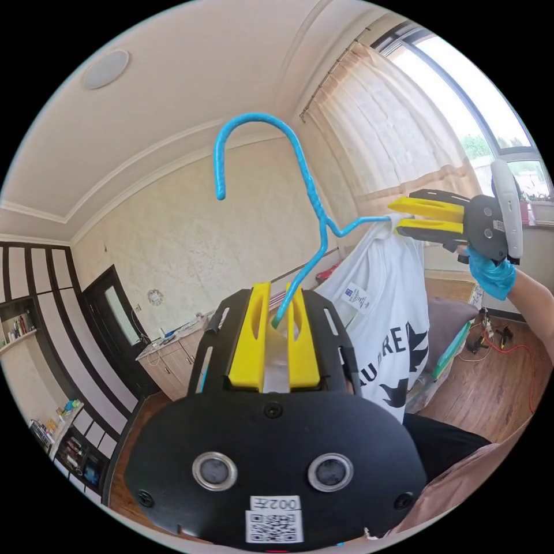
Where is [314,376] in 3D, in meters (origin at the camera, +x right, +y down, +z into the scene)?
(0.015, 0.041, 0.062)

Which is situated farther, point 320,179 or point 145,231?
point 320,179

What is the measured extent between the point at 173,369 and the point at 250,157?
3.618m

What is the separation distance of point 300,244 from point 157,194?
8.505 feet

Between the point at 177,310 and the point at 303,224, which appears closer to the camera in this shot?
the point at 177,310

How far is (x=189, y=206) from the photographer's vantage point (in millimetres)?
2198

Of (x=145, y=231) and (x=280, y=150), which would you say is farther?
(x=280, y=150)

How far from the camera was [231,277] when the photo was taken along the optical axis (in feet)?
8.096

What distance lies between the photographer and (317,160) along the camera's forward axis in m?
2.263

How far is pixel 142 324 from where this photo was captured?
6.989 feet

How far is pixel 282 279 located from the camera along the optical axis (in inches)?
104.18

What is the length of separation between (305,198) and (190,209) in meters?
1.903

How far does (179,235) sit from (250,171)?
61.30 inches

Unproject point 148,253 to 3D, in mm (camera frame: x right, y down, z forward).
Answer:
(-2087, -431, 2093)

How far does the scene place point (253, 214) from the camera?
97.08 inches

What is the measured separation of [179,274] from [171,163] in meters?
1.950

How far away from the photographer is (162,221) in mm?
2107

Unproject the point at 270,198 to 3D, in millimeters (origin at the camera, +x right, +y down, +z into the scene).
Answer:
(-147, -1354, 2510)

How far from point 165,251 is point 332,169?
289.8cm

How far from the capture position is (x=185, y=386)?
1916mm

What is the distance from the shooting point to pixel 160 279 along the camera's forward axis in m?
2.181
